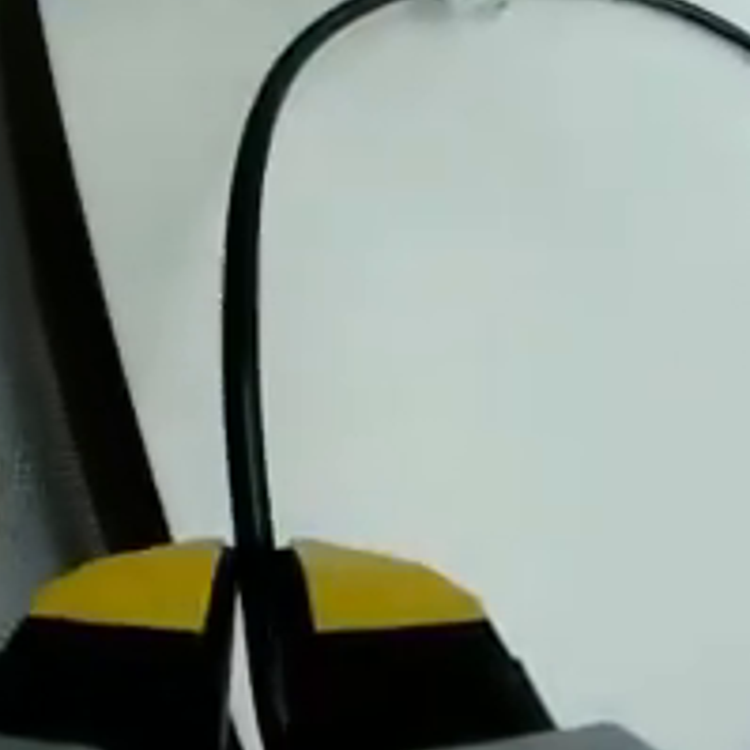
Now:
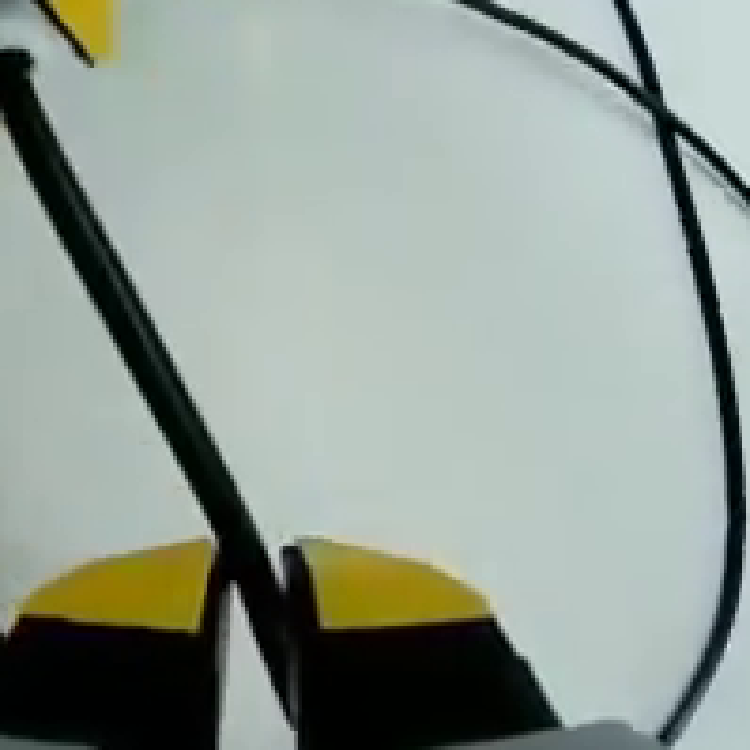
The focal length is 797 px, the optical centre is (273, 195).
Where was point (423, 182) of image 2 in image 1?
[653, 169]
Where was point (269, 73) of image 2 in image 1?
[509, 35]
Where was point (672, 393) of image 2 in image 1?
out of view
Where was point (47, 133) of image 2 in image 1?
moved
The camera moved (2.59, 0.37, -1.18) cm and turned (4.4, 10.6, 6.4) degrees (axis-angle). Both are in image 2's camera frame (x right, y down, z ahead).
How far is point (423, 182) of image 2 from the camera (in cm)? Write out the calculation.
In image 1: (653, 169)
Lens distortion: too large to triangulate
Depth by eye ~ 27.0 cm
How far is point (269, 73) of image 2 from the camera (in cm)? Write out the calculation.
In image 1: (509, 35)
Lens distortion: too large to triangulate
Depth by eye ~ 27.2 cm
